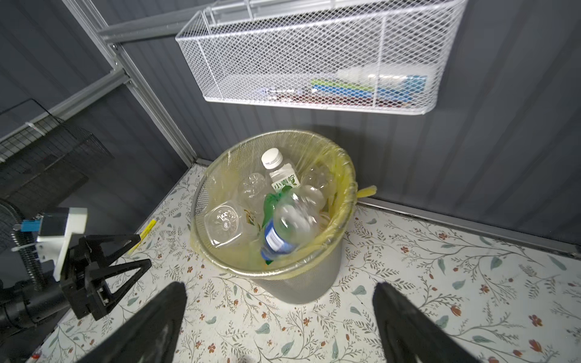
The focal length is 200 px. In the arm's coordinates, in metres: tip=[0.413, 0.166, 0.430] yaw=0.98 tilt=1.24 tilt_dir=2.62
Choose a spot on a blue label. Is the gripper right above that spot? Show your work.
Blue label: pixel (277, 241)
Where the gripper would land: below the picture
Offset right in the picture: about -0.041 m
Offset up in the picture: about 0.108 m
Picture right, in the arm's axes = (cos(yaw), sin(yaw)) = (cos(0.98), sin(0.98)) = (0.557, 0.830)
Picture up, in the arm's axes = (-sin(yaw), cos(yaw)) = (-0.830, 0.557)
Move = offset right * picture right + offset up * picture up = -0.041 * (0.557, 0.830) + 0.108 * (-0.830, 0.557) = (-0.112, 0.026) m
Target = tip + move = (0.413, 0.166) + (-0.112, 0.026) = (0.301, 0.192) m
Length of the move = sqrt((-0.112)^2 + 0.026^2) = 0.115 m
Lined up (within 0.02 m)? 0.115 >= 0.02, so no
